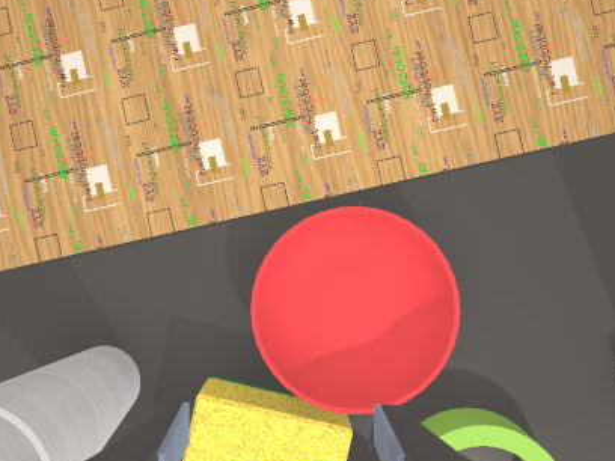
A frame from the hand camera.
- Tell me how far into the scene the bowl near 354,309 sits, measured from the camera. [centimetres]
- Its depth is about 27.0 cm.
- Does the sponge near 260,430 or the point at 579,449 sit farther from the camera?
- That would be the point at 579,449.
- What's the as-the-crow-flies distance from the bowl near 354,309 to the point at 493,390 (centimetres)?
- Somewhere around 10.3 cm.
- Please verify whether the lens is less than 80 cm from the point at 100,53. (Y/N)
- N
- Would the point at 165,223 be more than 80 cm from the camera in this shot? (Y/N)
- Y
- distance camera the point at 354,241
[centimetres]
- The camera is 26.7 cm from the point at 354,241.
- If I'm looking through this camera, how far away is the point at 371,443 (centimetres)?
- That's 27.5 cm.
